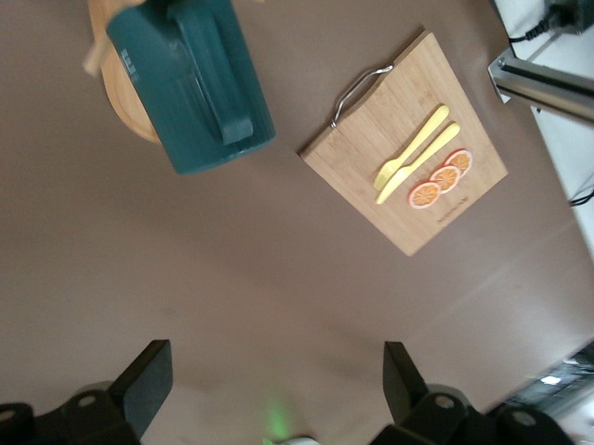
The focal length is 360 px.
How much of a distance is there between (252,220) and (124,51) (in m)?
0.382

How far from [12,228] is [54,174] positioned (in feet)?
0.331

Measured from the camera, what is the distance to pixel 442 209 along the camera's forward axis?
665 mm

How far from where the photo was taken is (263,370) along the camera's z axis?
32.02 inches

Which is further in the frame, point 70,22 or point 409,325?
point 409,325

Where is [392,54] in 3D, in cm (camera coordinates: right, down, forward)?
(12.6, -23.5, 48.8)

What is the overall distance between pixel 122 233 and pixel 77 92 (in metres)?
0.200

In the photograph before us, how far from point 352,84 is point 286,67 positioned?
98 millimetres

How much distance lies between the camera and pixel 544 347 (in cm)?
121.6

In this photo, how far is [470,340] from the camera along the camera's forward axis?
1.027m

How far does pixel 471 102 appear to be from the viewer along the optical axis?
567 mm

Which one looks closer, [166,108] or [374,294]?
[166,108]

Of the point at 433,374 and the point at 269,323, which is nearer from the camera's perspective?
the point at 269,323

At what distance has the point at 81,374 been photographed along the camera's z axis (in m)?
0.658

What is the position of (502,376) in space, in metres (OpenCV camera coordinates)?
(0.712, 0.529, 1.253)

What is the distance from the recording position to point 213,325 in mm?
688

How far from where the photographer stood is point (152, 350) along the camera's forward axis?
5.47 inches
